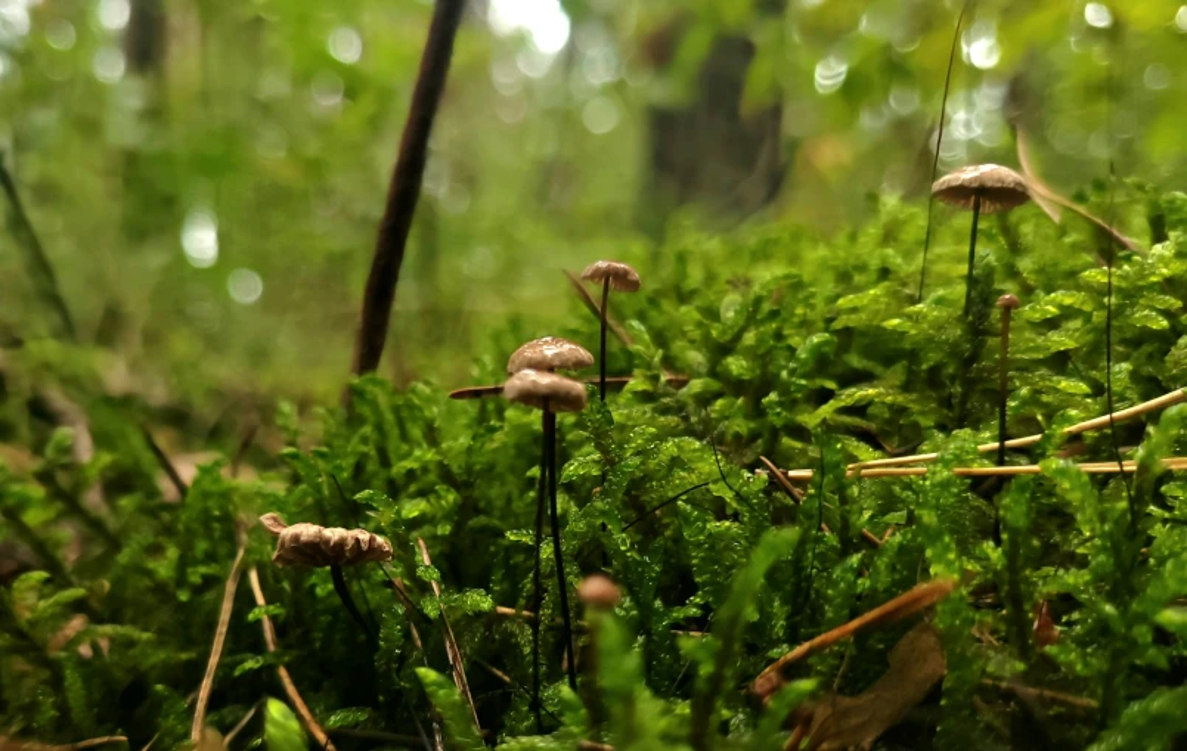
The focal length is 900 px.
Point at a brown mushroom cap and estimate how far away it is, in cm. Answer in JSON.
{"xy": [324, 545], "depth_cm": 9.5}
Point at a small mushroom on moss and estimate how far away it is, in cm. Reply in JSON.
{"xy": [551, 405], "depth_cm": 8.9}
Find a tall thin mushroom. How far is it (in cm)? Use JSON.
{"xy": [545, 363], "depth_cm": 9.8}
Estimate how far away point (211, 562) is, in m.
0.14
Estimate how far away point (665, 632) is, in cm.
10.0
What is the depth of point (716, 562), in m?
0.11
